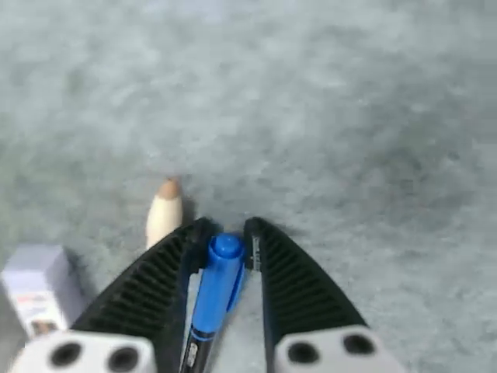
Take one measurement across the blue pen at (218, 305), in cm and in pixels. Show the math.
Actual size ~ 1.5 cm
Edges: (195, 300), (232, 309)
Size in the image = sqrt((232 - 195)**2 + (309 - 300)**2) = 38 px
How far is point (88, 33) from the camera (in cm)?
9.2
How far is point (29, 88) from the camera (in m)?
0.101
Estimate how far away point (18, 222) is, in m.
0.125
